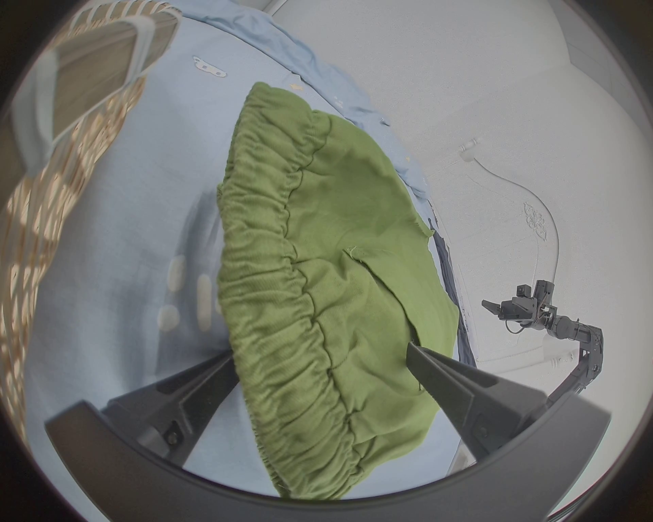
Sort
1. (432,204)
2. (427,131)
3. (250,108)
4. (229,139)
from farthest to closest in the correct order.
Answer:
(427,131) → (432,204) → (229,139) → (250,108)

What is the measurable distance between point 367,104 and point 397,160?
0.221 meters

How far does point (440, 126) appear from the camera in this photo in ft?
3.780

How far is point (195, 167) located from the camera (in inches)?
3.13

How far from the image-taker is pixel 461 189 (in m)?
0.908

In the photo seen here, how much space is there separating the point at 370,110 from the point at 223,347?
26.98 inches

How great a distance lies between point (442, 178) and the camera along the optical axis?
1020 millimetres

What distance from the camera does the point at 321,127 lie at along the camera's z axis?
0.060 m

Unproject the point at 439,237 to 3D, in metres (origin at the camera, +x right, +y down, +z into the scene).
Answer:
(0.528, -0.114, 0.730)

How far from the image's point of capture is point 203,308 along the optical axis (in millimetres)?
63

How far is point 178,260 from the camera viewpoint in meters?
0.062

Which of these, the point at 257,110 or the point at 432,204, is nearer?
the point at 257,110

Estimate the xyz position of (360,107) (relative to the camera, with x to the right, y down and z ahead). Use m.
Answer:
(0.099, -0.454, 0.413)

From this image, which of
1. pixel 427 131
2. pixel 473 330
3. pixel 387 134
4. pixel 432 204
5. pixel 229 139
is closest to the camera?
pixel 229 139

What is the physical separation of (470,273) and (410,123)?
138.4cm

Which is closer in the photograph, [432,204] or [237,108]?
[237,108]

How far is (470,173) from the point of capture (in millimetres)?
871

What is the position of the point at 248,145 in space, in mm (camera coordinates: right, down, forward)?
(-27, -40, 51)

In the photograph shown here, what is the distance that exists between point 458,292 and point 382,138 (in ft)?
2.713

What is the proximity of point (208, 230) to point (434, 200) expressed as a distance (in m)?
1.307

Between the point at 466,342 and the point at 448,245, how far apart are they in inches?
24.98

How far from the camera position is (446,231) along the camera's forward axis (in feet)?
3.110

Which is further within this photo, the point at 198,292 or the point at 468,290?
the point at 468,290
